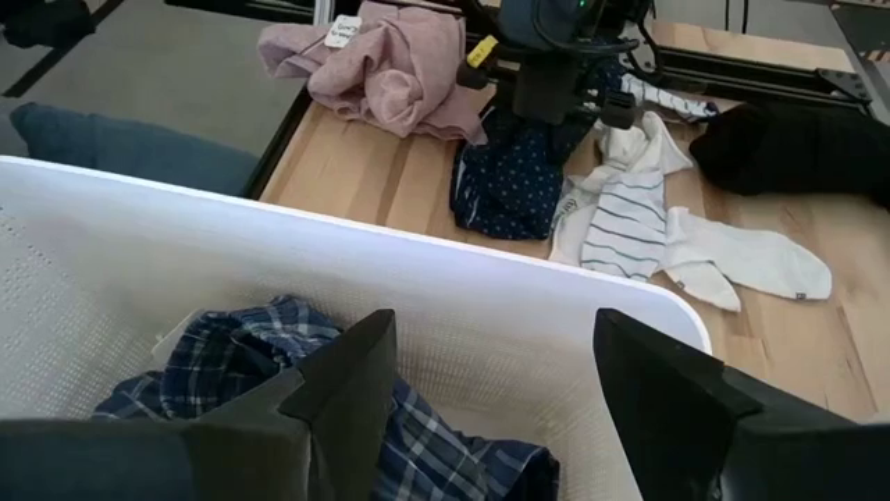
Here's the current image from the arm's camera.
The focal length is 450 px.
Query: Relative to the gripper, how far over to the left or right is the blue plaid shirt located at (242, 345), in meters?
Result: Best guess: 0.134 m left.
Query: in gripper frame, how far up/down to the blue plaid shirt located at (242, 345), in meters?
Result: The gripper should go 0.089 m down.
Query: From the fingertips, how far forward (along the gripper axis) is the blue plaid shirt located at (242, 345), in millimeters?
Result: 132 mm forward.
